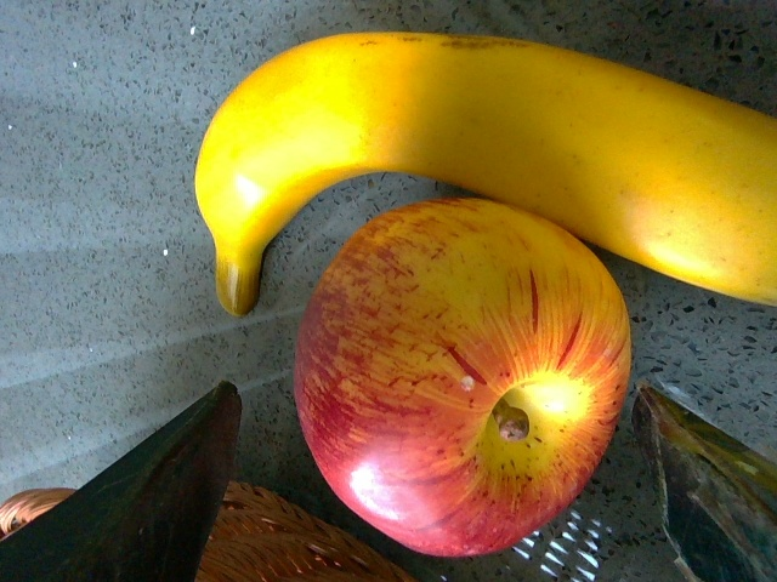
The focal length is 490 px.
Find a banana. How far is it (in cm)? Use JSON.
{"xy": [653, 169], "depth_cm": 9.2}
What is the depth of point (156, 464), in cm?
7.2
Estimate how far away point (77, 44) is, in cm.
24.2
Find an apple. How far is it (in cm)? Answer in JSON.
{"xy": [463, 360], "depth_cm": 7.8}
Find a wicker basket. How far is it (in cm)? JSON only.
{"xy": [265, 540], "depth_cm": 15.6}
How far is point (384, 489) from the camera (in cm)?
8.4
